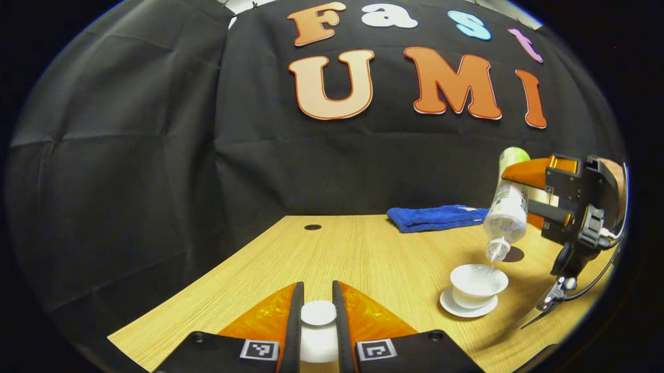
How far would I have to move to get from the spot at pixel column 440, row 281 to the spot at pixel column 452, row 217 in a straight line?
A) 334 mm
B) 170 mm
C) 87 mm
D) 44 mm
A) 334 mm
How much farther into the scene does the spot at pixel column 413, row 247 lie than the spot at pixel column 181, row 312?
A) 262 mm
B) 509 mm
A) 262 mm
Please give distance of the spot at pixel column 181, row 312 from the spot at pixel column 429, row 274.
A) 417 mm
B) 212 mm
A) 417 mm
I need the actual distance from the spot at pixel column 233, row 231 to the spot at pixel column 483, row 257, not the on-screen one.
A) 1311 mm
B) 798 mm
B) 798 mm
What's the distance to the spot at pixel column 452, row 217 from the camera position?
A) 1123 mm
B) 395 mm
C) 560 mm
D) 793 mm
C) 560 mm
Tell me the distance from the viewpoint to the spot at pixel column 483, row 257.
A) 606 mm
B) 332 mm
B) 332 mm
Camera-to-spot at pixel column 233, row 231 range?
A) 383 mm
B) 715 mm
B) 715 mm
